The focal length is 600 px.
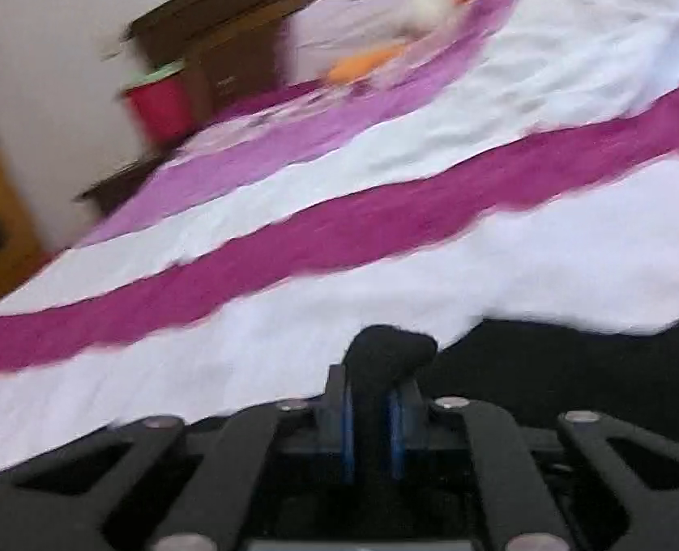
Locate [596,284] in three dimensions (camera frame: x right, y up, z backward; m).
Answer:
(0.137, -0.006, -0.301)

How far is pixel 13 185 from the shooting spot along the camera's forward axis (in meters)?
2.50

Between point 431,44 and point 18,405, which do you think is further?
point 431,44

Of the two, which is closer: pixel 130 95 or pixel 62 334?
pixel 62 334

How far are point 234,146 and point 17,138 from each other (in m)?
1.63

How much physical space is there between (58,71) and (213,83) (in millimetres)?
800

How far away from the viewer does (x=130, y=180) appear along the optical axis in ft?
6.46

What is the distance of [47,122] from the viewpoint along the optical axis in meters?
2.38

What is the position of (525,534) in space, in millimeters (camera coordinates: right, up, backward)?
(20, -29, -59)

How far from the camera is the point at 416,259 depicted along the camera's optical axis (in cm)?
42.3

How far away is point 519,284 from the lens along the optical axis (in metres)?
0.33

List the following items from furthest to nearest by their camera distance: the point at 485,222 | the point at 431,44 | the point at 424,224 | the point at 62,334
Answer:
the point at 431,44
the point at 62,334
the point at 424,224
the point at 485,222

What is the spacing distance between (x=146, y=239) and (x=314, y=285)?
0.59m

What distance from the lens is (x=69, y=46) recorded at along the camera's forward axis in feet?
7.20

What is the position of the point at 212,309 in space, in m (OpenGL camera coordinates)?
(-0.112, -0.031, -0.527)

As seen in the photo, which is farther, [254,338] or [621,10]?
[621,10]

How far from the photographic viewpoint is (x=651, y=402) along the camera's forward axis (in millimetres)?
203

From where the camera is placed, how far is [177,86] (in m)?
2.02

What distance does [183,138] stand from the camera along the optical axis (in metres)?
1.98

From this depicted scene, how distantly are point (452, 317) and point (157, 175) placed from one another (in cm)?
131.0

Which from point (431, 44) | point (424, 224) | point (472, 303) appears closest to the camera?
point (472, 303)

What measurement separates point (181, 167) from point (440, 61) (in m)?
0.71

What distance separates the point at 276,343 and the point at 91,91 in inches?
89.12
